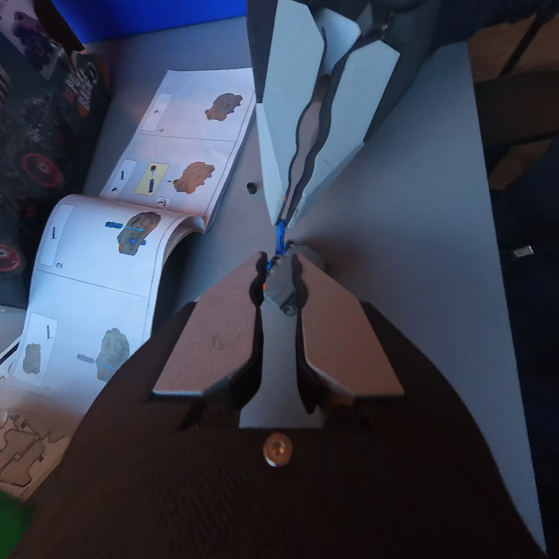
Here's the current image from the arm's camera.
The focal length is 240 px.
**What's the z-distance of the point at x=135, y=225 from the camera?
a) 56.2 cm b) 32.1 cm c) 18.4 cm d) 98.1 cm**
c

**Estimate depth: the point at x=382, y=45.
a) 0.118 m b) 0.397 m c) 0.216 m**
a

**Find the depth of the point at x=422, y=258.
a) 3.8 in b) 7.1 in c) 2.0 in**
b

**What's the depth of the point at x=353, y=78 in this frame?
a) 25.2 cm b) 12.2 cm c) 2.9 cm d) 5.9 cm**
b

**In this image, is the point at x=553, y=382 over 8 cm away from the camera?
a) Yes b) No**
a

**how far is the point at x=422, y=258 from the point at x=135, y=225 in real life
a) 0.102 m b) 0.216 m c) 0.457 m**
b

